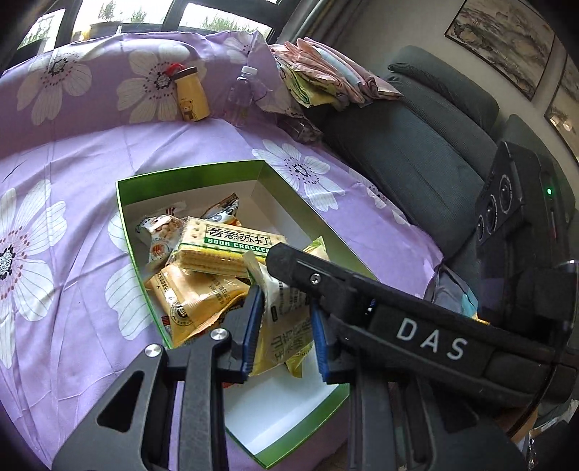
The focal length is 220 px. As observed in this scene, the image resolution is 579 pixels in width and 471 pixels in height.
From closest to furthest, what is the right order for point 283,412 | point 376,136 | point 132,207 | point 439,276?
point 283,412 → point 132,207 → point 439,276 → point 376,136

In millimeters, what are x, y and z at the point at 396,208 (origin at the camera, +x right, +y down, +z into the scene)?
(345, -93, 655)

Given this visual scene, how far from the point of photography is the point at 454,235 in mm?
594

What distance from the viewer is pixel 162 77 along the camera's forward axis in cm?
36.6

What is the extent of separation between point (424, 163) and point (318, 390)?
73.5 centimetres

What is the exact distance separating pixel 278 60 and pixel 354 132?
380 mm

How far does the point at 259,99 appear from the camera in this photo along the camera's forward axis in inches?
21.00

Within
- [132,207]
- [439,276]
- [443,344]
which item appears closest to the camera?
[443,344]

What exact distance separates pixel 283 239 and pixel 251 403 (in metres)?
0.17

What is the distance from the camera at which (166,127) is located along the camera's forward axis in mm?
384

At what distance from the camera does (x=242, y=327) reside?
77 mm

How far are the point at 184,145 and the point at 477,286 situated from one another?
37.23 inches

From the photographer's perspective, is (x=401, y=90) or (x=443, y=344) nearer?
(x=443, y=344)

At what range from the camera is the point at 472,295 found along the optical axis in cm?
56.0

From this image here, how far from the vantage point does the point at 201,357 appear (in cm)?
6.0

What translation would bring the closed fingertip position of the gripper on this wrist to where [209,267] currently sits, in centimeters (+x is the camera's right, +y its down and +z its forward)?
(-6.5, -1.0, 4.1)

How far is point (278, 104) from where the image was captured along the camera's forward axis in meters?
0.59

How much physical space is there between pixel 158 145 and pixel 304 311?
380 millimetres

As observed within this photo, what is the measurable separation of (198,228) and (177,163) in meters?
0.21

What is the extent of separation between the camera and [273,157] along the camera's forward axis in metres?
0.48

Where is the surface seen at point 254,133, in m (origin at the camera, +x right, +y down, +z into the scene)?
(-0.093, -0.273, 0.537)

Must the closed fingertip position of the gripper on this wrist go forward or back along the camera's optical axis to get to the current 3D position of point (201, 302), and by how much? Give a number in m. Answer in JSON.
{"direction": "forward", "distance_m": 0.025}

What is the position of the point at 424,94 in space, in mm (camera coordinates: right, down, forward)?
(574, -608, 669)

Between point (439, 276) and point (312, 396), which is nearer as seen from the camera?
point (312, 396)

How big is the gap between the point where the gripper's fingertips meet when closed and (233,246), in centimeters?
7.9

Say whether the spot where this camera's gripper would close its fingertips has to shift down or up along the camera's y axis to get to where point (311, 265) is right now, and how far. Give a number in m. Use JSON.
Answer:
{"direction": "up", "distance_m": 0.022}

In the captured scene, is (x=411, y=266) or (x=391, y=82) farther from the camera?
(x=391, y=82)
